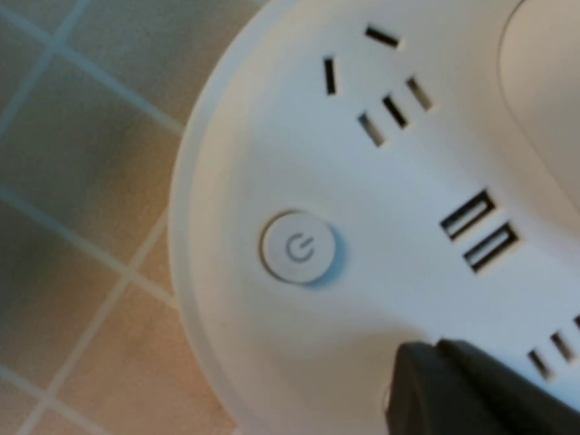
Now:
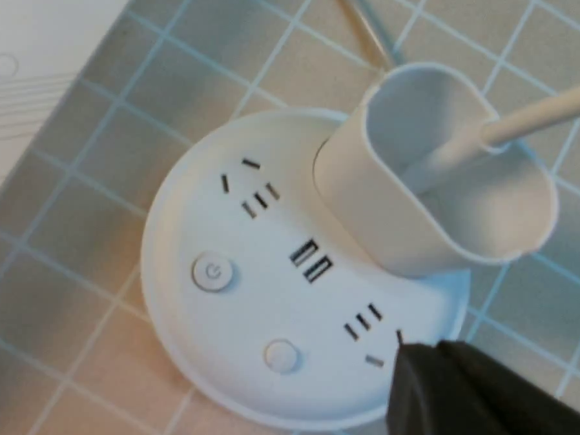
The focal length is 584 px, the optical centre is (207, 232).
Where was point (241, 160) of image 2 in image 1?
[364, 29]
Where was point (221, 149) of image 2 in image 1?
[325, 8]
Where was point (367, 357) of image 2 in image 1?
hidden
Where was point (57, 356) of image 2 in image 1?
[32, 358]
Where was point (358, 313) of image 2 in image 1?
[555, 332]
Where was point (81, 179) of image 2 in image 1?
[71, 65]
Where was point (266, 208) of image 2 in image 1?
[404, 126]
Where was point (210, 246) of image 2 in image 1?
[295, 197]
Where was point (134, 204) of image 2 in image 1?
[162, 109]
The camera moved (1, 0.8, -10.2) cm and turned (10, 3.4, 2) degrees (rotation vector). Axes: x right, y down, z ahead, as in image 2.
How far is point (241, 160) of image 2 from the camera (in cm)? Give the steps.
In image 1: (364, 29)
Lens distortion: small
With the camera's turn undone = (364, 29) rotated by (-10, -3.4, -2) degrees = (316, 135)
Parallax in x = 316 - 241 = 75 px
Pixels from centre = 316 - 207 = 109 px
Depth = (focal length * move right - pixels from centre * move ahead) / parallax = (584 * 1 - 109 * (-10.2)) / 75 = (584 - (-1111.8)) / 75 = 1695.8 / 75 = 22.6 cm
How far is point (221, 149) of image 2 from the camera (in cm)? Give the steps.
In image 1: (325, 8)
Lens distortion: small
With the camera's turn undone = (325, 8) rotated by (-10, -3.4, -2) degrees = (279, 117)
Parallax in x = 279 - 221 = 58 px
Pixels from centre = 279 - 207 = 72 px
Depth = (focal length * move right - pixels from centre * move ahead) / parallax = (584 * 1 - 72 * (-10.2)) / 58 = (584 - (-734.4)) / 58 = 1318.4 / 58 = 22.7 cm
